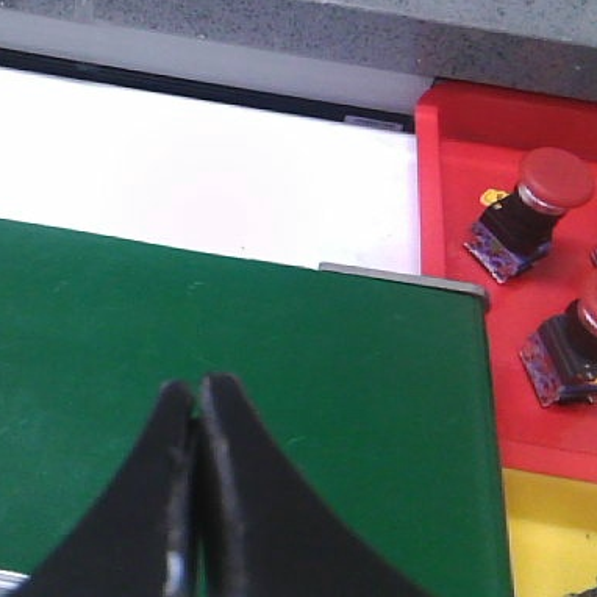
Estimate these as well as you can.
What lateral offset separates the red tray at pixel column 463, row 171 from the gripper's fingertips?
A: right: 16.7 cm
B: left: 16.7 cm
A
How far does the hand have to reach forward to get level with the red tray at pixel column 463, row 171?
A: 11.9 cm
B: 37.7 cm
C: 25.6 cm
D: 17.4 cm
B
The yellow tray at pixel column 572, row 527: how far in front of the fingers, along the direction the hand points?
A: 18.9 cm
B: 26.8 cm
A
How far must I translate sideways so my jaws align with the yellow tray at pixel column 572, row 527?
A: left: 17.0 cm
B: right: 17.0 cm
B
